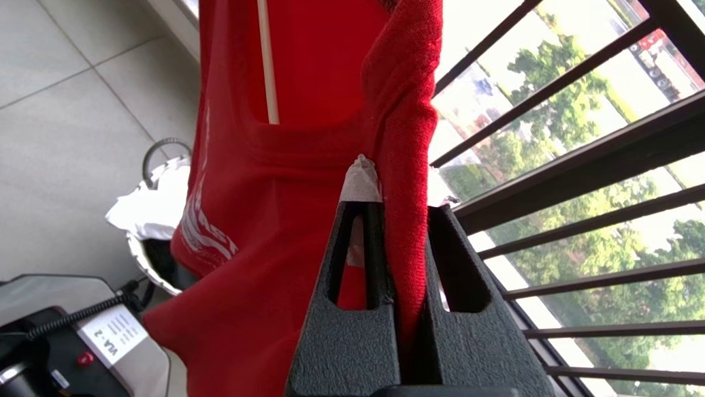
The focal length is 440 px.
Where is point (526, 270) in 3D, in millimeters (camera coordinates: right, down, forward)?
(431, 179, 1093)

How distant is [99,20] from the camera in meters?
1.368

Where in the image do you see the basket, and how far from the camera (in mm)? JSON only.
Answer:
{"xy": [143, 258], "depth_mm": 917}

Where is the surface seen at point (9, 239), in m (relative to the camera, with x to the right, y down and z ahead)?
(-0.871, 0.103, 1.098)

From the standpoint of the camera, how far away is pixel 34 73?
4.071 feet

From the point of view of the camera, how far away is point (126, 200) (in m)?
0.928

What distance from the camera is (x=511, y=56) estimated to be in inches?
30.30

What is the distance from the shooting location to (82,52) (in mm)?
1314

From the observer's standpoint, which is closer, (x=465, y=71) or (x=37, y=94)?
(x=465, y=71)

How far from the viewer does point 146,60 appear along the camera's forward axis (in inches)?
54.69

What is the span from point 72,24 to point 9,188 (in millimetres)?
548

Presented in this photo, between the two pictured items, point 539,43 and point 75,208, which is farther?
point 75,208

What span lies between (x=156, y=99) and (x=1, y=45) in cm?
43.1

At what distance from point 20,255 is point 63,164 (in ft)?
0.861

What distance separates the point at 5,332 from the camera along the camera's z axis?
0.868 m

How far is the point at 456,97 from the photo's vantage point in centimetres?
91.6

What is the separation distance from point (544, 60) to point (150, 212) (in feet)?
2.733
